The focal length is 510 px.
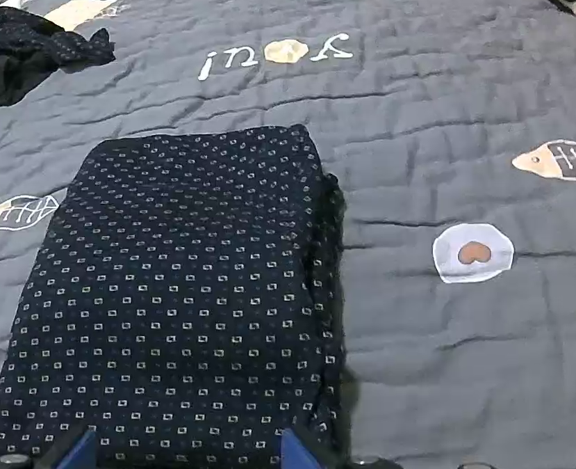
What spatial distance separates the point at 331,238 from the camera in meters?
0.390

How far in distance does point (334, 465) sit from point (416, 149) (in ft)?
1.404

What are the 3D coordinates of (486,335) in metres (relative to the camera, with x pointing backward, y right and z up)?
(-0.333, 0.139, -0.063)

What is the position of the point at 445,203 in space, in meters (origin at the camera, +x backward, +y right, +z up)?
(-0.429, 0.135, 0.029)

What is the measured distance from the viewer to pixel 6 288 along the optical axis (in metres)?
0.414

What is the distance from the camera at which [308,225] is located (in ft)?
1.144

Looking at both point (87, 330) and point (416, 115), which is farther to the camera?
point (416, 115)

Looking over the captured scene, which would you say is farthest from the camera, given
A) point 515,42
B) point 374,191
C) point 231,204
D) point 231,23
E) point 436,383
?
point 231,23

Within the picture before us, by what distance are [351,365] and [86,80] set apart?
571 mm

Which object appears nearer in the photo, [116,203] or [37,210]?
[116,203]

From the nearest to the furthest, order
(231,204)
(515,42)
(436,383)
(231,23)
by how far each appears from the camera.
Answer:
(436,383) < (231,204) < (515,42) < (231,23)

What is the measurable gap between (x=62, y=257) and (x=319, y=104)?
333 millimetres

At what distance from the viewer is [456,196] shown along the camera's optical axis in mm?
434

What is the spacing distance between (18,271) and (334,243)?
0.937 feet

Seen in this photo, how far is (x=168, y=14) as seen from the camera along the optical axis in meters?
0.836

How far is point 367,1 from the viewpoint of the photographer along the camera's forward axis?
2.499 ft

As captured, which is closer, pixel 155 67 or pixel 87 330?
pixel 87 330

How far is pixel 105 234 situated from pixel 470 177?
0.315 meters

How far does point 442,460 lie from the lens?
11.18 inches

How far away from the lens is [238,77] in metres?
0.619

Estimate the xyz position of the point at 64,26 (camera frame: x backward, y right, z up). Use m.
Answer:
(-0.923, -0.429, 0.441)

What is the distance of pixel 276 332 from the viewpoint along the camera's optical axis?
293 mm

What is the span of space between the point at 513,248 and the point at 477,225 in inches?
1.45
